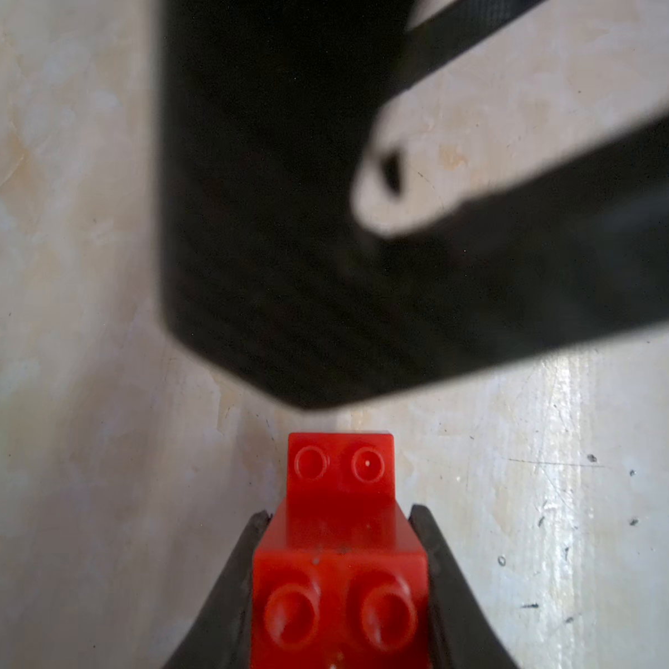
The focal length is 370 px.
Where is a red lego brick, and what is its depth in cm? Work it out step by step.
Position in the image: (340, 561)
Edges: (256, 551), (423, 551)
Apparent span = 423 - 256 = 167 px
Real span ≈ 3.1 cm
Depth = focal length · real span / apparent span = 370 · 3.1 / 167 = 6.9 cm
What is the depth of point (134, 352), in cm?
18.2
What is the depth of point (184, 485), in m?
0.167
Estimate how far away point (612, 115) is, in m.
0.186
